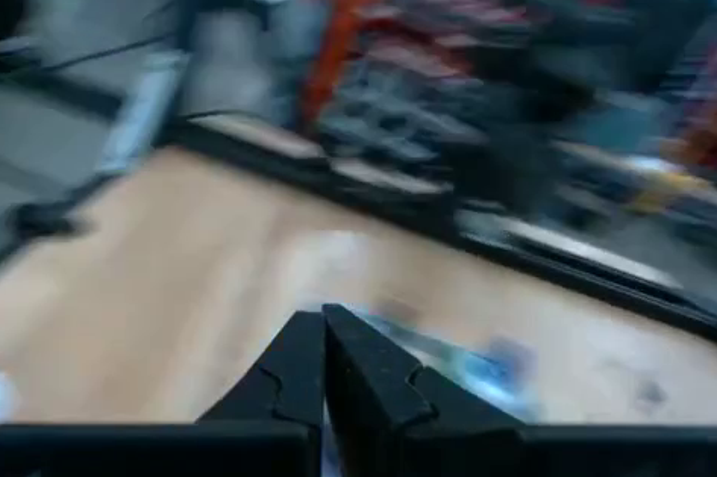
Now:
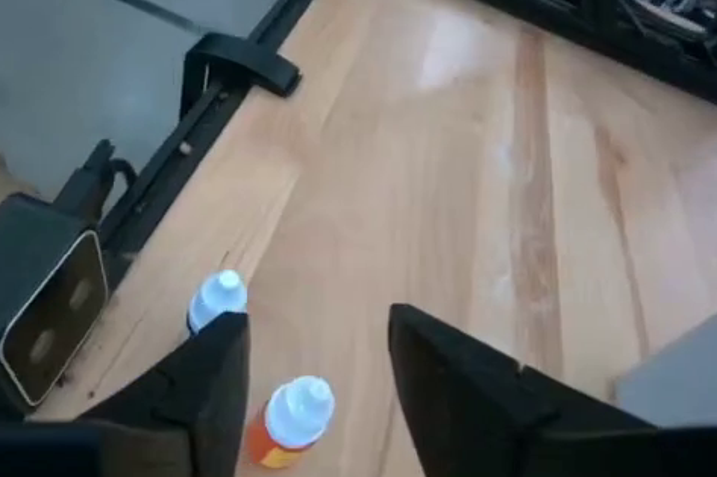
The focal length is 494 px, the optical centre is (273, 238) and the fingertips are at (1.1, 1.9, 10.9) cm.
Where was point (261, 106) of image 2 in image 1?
[48, 250]
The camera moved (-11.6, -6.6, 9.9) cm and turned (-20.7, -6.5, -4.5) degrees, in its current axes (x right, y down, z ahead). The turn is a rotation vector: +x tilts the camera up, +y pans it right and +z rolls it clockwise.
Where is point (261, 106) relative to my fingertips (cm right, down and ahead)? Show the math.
In image 1: (48, 250)
Lens distortion: small
Corrected for the turn = (48, 250) rotated by (20.7, 6.5, 4.5) degrees = (108, 52)
Parallax in x = 108 − 261 = -153 px
Pixels from centre = 108 − 273 = -165 px
Depth = (focal length × move right − pixels from centre × move ahead) ÷ parallax = (494 × (-11.6) − (-165) × 9.9) ÷ (-153) = (-5730.4 − (-1633.5)) ÷ (-153) = -4096.9 ÷ (-153) = 26.8 cm
Right of the camera = (x − centre x) × depth ÷ focal length = (261 − 273) × 26.8 ÷ 494 = -0.7 cm
Down from the camera = (y − centre y) × depth ÷ focal length = (106 − 238) × 26.8 ÷ 494 = -7.2 cm
From the fingertips = (right, down, depth) − fingertips = (-0.7, -7.2, 26.8) − (1.1, 1.9, 10.9) = (-1.8, -9.1, 15.9) cm
Between the fingers? no
